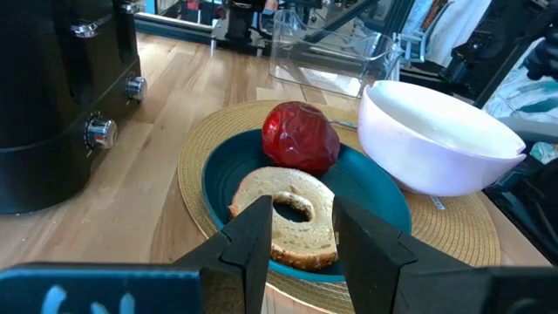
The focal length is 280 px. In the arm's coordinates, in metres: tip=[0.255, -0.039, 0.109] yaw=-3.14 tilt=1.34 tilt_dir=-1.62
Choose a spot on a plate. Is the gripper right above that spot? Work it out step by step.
Plate: at (357, 180)
Spot straight below the gripper: below the picture
Error right in the picture ≈ 0.100 m
Error up in the picture ≈ 0.177 m
Picture right, in the arm's axes = (cos(yaw), sin(yaw)) = (cos(-3.14), sin(-3.14)) = (-1.000, -0.002)
Picture up, in the arm's axes = (-sin(yaw), cos(yaw)) = (0.002, -1.000)
Move = error right * picture right + error up * picture up = 0.100 * (-1.000, -0.002) + 0.177 * (0.002, -1.000) = (-0.100, -0.177) m
Goal = tip + move = (0.255, -0.039) + (-0.100, -0.177) = (0.155, -0.216) m
Distance to move = sqrt((-0.100)^2 + (-0.177)^2) = 0.203 m
Lined up (within 0.02 m)? 0.203 >= 0.02, so no
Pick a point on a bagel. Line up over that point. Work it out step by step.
Bagel: at (302, 240)
Spot straight below the gripper: below the picture
Error right in the picture ≈ 0.026 m
Error up in the picture ≈ 0.070 m
Picture right, in the arm's axes = (cos(yaw), sin(yaw)) = (cos(-3.14), sin(-3.14)) = (-1.000, -0.002)
Picture up, in the arm's axes = (-sin(yaw), cos(yaw)) = (0.002, -1.000)
Move = error right * picture right + error up * picture up = 0.026 * (-1.000, -0.002) + 0.070 * (0.002, -1.000) = (-0.026, -0.070) m
Goal = tip + move = (0.255, -0.039) + (-0.026, -0.070) = (0.229, -0.109) m
Distance to move = sqrt((-0.026)^2 + (-0.070)^2) = 0.075 m
Lined up already (within 0.02 m)? 0.075 >= 0.02, so no
